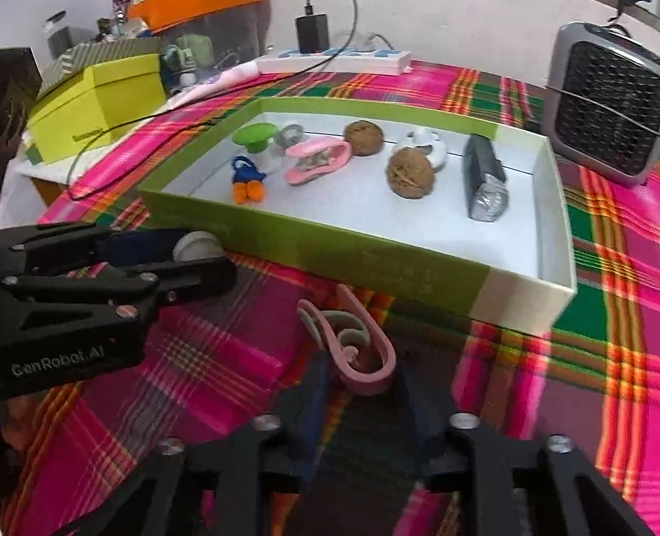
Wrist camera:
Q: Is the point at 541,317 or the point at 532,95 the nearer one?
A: the point at 541,317
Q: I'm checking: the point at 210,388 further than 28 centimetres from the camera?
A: no
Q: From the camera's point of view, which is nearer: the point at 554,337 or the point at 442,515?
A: the point at 442,515
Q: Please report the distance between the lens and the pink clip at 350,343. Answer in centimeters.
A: roughly 12.0 centimetres
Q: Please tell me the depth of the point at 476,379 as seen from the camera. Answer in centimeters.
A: roughly 11.5 centimetres
